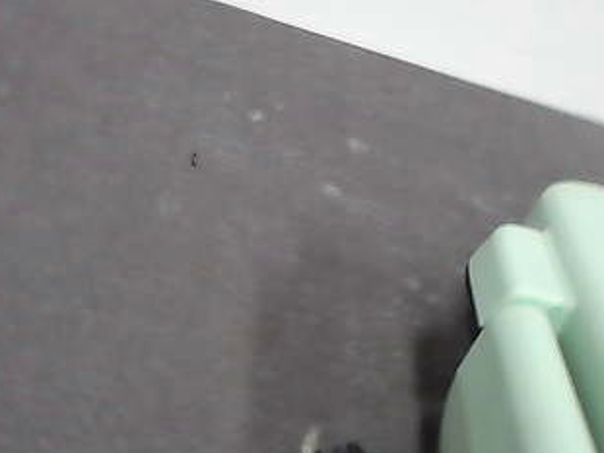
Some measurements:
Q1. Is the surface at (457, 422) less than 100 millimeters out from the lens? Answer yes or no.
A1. No.

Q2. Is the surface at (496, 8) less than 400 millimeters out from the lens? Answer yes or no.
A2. No.

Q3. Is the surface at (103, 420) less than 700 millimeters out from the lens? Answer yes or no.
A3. Yes.

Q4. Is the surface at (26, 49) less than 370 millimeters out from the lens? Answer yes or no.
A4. No.

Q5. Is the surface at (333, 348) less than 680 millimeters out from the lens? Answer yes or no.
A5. Yes.

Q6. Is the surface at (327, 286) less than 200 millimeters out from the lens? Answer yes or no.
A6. No.

